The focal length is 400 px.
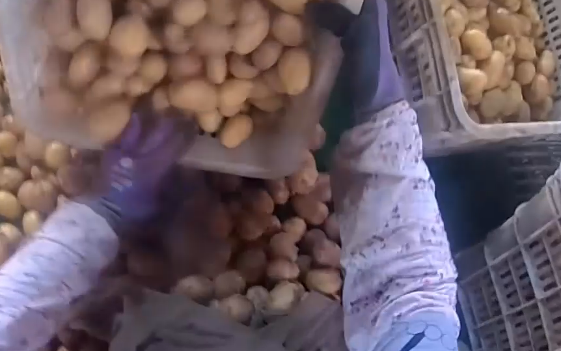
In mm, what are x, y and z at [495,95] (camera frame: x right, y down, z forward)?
(315, -102, 507)

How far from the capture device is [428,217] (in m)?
0.357

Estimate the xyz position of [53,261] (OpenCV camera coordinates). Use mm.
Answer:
(-208, 87, 326)

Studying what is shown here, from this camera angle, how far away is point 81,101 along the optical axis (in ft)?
1.514

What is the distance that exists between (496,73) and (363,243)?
12.92 inches

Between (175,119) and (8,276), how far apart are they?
0.259m

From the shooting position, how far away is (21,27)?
346mm

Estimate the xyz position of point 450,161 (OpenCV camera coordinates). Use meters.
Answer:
(0.285, -0.016, 0.621)

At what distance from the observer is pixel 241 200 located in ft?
1.864

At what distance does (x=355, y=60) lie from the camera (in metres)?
0.362

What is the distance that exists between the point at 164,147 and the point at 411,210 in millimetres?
278

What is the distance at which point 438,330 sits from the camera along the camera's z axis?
303 mm

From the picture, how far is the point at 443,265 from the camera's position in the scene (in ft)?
1.136

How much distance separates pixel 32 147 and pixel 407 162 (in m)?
0.484

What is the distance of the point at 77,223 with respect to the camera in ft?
1.181

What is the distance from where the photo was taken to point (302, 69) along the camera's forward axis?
404mm
